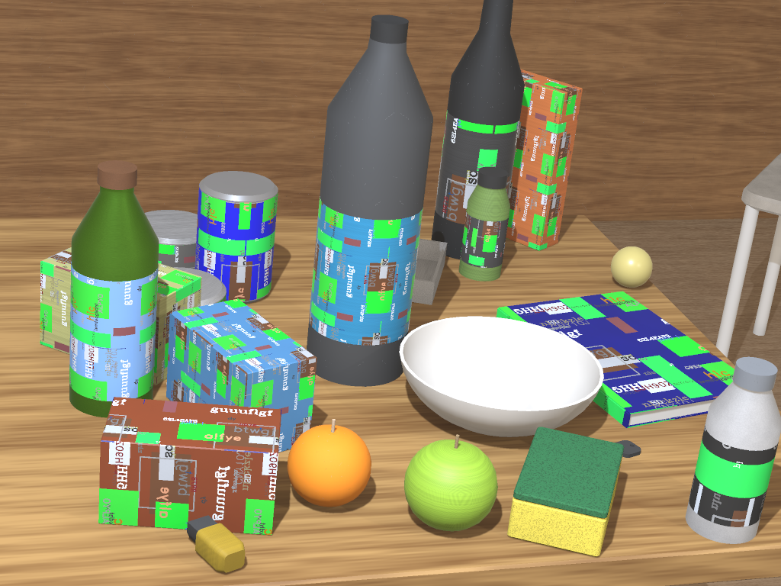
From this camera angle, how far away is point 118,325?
1.152 metres

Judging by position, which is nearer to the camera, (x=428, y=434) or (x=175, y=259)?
(x=428, y=434)

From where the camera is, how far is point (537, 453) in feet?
3.683

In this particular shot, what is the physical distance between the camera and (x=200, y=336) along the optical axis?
1159mm

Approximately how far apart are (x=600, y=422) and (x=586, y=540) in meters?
0.209

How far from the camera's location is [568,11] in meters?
3.755

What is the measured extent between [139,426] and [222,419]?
6.0cm

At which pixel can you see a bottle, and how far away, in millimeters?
(736, 455), 1078 millimeters

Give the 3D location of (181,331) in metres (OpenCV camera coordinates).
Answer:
(-0.167, 0.031, 1.183)

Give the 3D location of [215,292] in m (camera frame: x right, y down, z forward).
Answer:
(-0.158, 0.000, 1.339)

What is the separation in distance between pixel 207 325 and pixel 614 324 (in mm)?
431

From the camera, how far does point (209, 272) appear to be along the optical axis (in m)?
1.391

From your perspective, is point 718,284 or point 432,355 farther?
point 718,284

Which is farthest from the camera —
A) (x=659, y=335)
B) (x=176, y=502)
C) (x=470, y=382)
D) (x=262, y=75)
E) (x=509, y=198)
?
(x=262, y=75)

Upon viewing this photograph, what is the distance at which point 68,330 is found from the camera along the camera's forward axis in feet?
4.156

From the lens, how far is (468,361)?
1.305 meters

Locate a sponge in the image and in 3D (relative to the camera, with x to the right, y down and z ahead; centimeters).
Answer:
(566, 491), at (12.8, 14.5, 107.6)

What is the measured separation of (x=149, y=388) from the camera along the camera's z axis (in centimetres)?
120.1

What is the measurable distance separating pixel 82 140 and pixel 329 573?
2.655 meters
